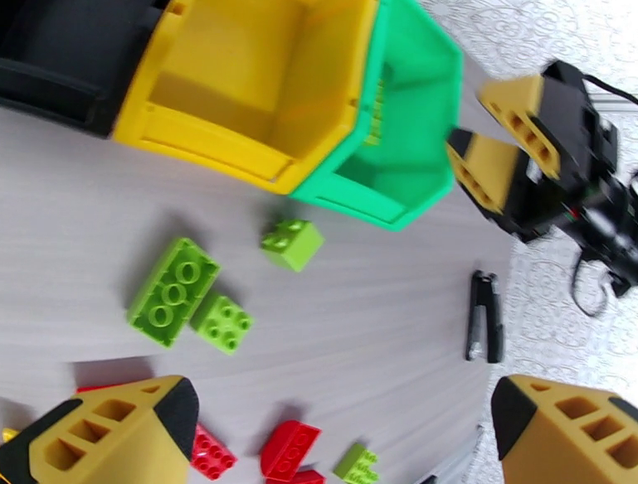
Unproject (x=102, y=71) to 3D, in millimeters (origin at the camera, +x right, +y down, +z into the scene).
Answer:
(-104, -80, 124)

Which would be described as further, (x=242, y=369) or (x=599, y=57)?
(x=599, y=57)

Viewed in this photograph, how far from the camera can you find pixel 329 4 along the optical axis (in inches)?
8.89

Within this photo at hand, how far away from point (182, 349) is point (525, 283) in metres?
0.672

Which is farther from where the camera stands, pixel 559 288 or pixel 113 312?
pixel 559 288

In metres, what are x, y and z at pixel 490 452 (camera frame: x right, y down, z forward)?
(0.416, 0.522, 0.653)

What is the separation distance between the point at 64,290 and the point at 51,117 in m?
0.101

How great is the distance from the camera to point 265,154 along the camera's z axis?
19.8 centimetres

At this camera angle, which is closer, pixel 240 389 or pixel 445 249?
pixel 240 389

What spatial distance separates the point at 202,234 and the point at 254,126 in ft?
0.277

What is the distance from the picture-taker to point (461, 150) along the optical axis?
0.739ft

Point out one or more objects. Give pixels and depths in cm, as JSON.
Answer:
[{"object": "yellow bin", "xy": [248, 84], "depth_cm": 22.9}]

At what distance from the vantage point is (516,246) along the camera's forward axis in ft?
2.102

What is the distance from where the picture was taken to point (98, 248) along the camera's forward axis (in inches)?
7.00

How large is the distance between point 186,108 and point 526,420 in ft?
0.770

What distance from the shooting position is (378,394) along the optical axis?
36.8 centimetres

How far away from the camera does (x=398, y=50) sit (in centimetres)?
28.0

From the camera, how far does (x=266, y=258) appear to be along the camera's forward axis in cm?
25.9
